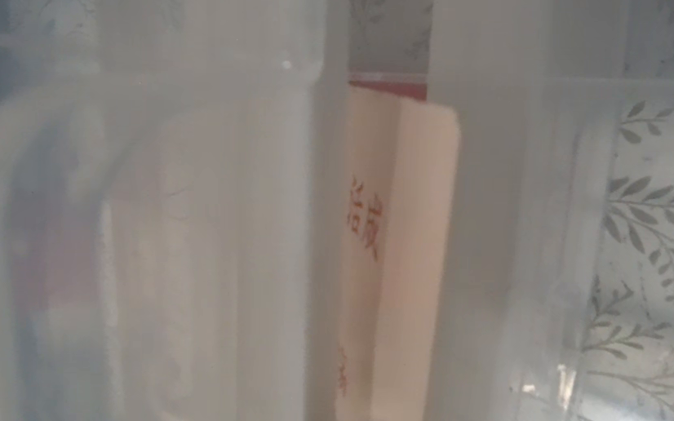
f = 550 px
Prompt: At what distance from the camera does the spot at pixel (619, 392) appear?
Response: Around 17.8 centimeters.

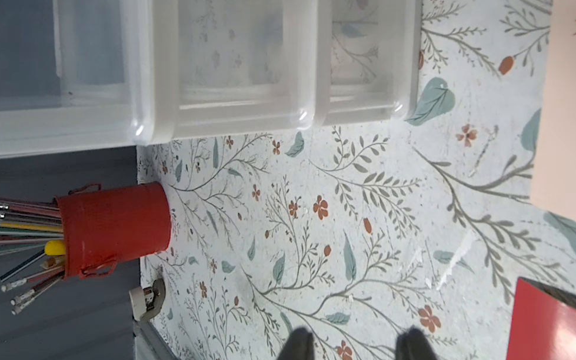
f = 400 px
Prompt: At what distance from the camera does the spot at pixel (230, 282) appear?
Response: Around 43.8 centimeters.

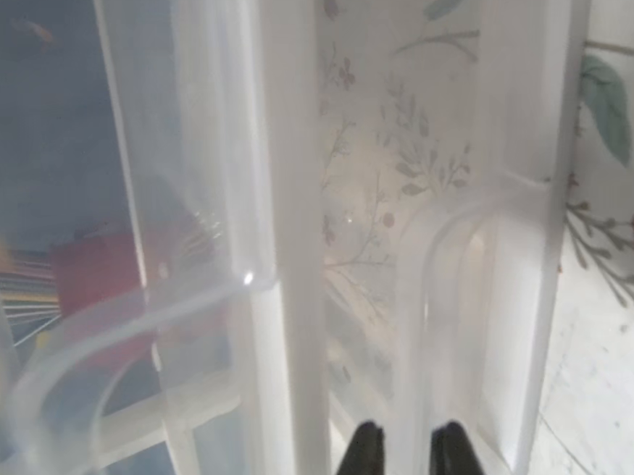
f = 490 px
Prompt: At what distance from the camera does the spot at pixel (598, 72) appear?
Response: Around 9.0 centimeters.

